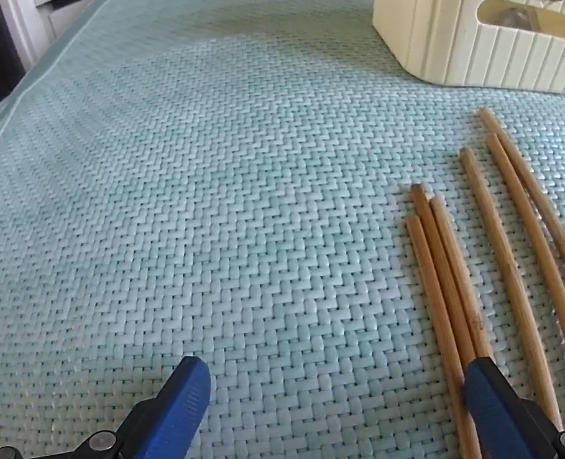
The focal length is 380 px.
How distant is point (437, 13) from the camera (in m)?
0.187

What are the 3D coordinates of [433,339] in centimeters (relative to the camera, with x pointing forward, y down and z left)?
(12.3, 3.8, -5.2)

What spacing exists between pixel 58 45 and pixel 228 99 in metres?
0.302

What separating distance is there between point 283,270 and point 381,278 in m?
0.037

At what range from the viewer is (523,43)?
0.629 feet

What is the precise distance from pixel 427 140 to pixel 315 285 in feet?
0.346

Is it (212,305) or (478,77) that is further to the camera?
(478,77)

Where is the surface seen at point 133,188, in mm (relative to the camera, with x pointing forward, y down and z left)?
(185, -22, 76)

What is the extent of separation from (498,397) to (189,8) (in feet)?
1.387

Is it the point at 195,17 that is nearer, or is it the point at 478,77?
the point at 478,77

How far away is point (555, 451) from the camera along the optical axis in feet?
0.182

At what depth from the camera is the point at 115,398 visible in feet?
0.393

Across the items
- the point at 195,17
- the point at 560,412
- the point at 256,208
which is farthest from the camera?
the point at 195,17

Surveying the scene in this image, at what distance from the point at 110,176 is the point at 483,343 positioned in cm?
19.2

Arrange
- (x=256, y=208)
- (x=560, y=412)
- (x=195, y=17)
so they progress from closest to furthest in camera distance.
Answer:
(x=560, y=412) → (x=256, y=208) → (x=195, y=17)

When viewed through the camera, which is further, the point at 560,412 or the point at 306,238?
the point at 306,238

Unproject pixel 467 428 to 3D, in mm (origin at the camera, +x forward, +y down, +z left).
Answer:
(99, 62, -57)

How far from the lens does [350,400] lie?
4.47 inches

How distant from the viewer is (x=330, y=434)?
0.107m

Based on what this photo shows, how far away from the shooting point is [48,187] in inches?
7.71

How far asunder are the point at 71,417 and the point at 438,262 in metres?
0.154

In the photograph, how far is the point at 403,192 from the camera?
167 mm

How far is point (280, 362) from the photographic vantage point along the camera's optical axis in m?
0.124
